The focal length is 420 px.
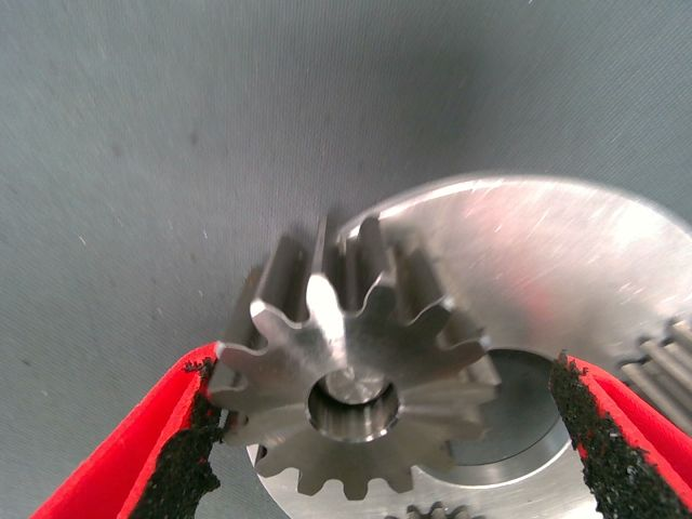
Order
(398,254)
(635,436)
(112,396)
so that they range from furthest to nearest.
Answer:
(112,396) → (398,254) → (635,436)

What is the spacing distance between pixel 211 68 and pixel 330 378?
0.222 feet

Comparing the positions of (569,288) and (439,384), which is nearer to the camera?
(439,384)

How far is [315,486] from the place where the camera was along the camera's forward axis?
3.17 inches

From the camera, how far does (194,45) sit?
8.6cm

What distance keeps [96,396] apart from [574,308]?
132 millimetres

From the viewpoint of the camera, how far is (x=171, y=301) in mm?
109

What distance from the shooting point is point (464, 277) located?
101 millimetres

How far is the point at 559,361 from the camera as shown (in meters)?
0.094

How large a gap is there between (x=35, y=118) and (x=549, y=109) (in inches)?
4.42

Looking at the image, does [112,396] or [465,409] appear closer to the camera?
[465,409]

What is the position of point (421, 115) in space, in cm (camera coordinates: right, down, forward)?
(1.5, -3.3, 9.2)

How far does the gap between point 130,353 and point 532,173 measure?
0.114m

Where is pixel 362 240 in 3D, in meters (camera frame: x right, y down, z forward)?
(0.002, -0.005, 0.084)

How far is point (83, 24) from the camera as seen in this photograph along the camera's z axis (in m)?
0.083

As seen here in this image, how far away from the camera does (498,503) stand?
0.428 feet

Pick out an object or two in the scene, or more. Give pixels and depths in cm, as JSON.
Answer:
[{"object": "larger gear", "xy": [346, 378], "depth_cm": 7.6}, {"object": "plate", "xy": [541, 258], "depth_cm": 9.8}]

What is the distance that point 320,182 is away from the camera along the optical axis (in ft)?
0.320
